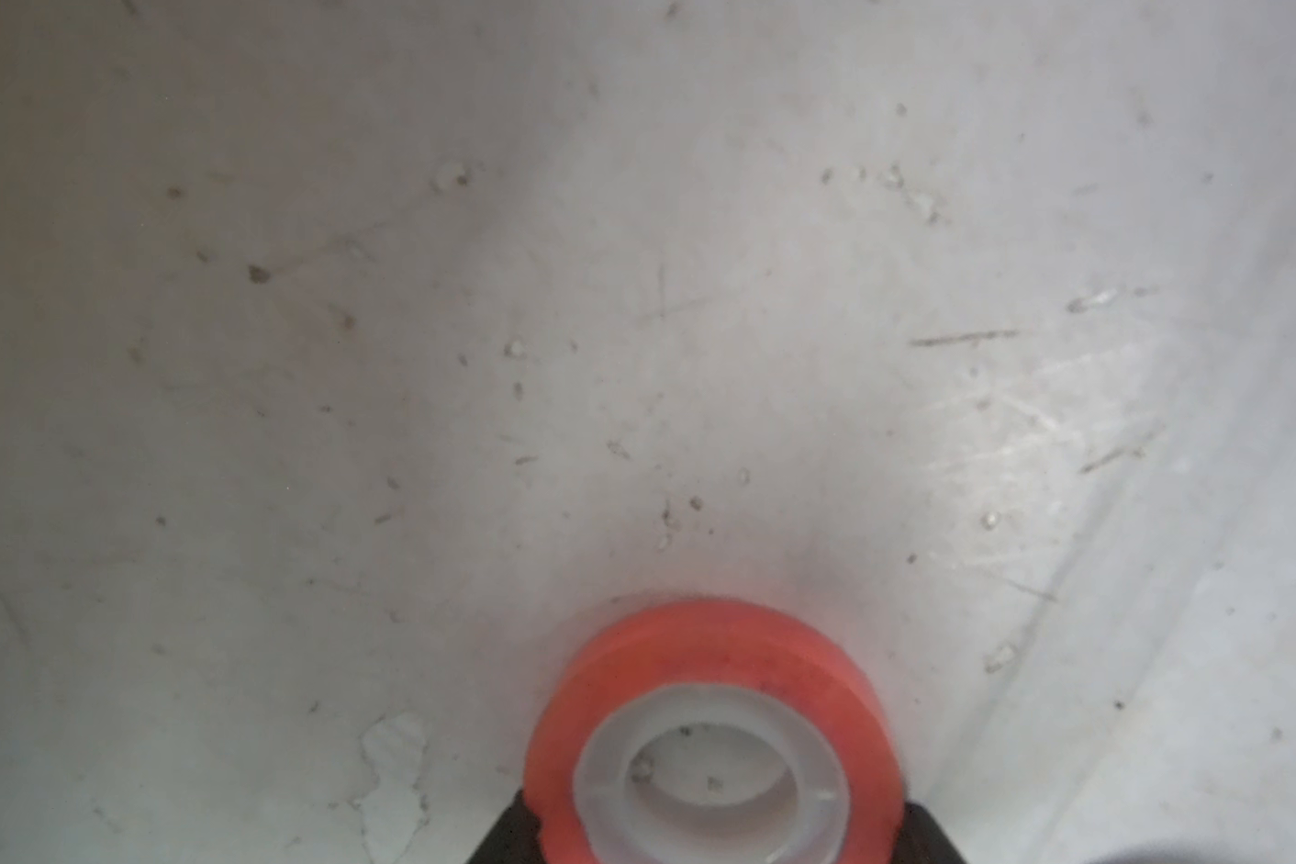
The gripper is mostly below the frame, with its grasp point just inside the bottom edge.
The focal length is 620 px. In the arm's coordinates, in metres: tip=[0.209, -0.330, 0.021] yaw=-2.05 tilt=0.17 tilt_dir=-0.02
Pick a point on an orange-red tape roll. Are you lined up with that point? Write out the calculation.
Orange-red tape roll: pixel (693, 641)
Spot straight below the gripper: (725, 839)
Offset right in the image ≈ -0.004 m
Offset up in the image ≈ 0.034 m
Image right, in the arm's axes = (cos(yaw), sin(yaw)) = (cos(-2.05), sin(-2.05)) = (-0.461, -0.887)
Image up, in the arm's axes = (-sin(yaw), cos(yaw)) = (0.887, -0.461)
Move = offset right × image right + offset up × image up = -0.004 × (-0.461, -0.887) + 0.034 × (0.887, -0.461) = (0.032, -0.012) m
New position = tip + move = (0.209, -0.330) + (0.032, -0.012) = (0.241, -0.342) m
Distance to move = √(0.032² + (-0.012)²) = 0.034 m
Lined up (within 0.02 m)? 0.034 ≥ 0.02, so no
